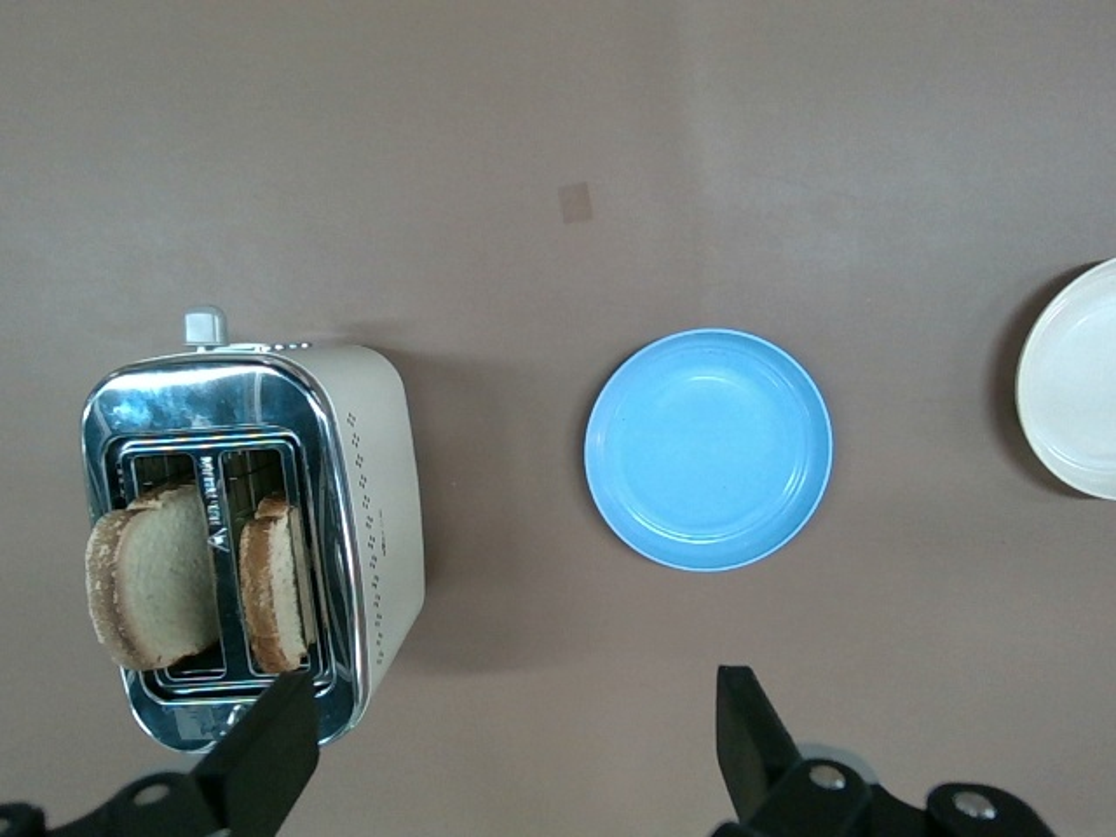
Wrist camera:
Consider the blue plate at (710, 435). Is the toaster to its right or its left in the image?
left

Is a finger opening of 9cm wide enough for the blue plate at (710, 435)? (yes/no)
no

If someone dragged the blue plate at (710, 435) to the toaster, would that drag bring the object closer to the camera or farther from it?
closer

